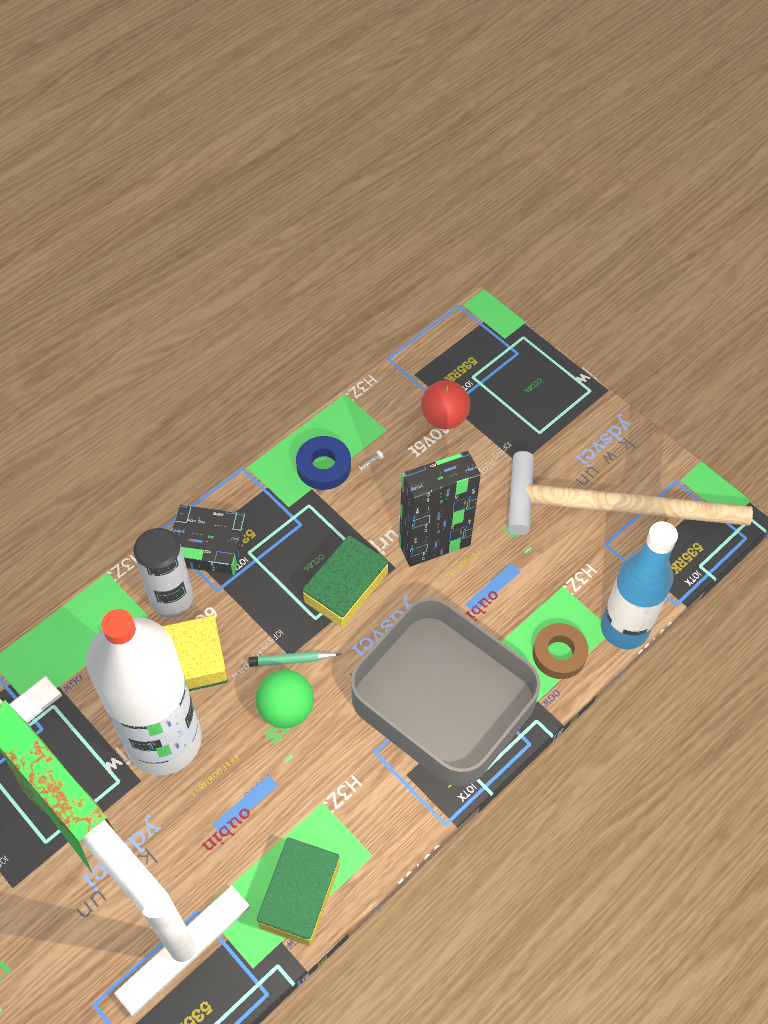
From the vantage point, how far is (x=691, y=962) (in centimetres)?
210.8

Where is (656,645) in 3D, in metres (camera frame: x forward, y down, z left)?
(2.400, 0.254, -0.519)

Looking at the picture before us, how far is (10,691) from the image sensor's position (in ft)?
4.87

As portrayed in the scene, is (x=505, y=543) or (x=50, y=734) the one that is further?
(x=505, y=543)

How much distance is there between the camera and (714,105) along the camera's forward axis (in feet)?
10.32

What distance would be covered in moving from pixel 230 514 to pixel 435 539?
260 millimetres

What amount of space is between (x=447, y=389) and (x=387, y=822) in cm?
55.7

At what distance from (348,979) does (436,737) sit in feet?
2.70

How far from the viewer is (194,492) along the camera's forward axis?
8.401ft

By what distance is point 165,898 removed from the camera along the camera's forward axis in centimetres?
115.4

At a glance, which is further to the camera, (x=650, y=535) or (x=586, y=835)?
(x=586, y=835)

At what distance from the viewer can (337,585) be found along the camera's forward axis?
152.0 cm

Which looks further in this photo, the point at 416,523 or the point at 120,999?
the point at 416,523

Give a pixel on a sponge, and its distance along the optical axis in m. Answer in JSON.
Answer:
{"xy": [345, 581], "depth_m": 1.523}

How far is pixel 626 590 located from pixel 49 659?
0.68m

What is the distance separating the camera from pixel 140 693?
4.045 feet

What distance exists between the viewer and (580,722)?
232.0 cm

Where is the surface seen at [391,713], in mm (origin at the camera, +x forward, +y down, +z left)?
(1471, 235, -9)
